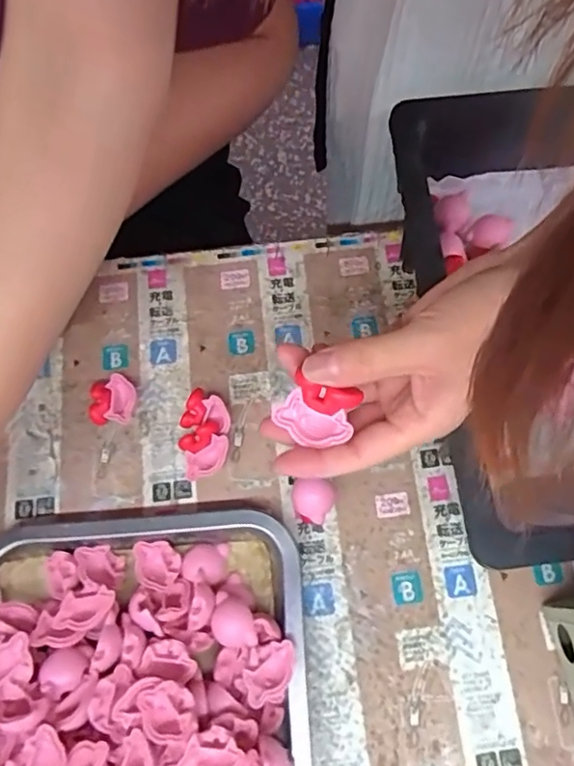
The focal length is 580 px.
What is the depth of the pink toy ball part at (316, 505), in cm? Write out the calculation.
Edges: (314, 478), (314, 525)
True size ≈ 3.2 cm
Size in pixels = 525 - 478 = 47 px
Distance = focal length * true size / size in pixels = 580 * 3.2 / 47 = 39.5 cm
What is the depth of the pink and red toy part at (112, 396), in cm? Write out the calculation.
Edges: (117, 372), (118, 423)
True size ≈ 3.6 cm
Size in pixels = sqrt((118 - 117)^2 + (423 - 372)^2) = 51 px
Distance = focal length * true size / size in pixels = 580 * 3.6 / 51 = 40.9 cm
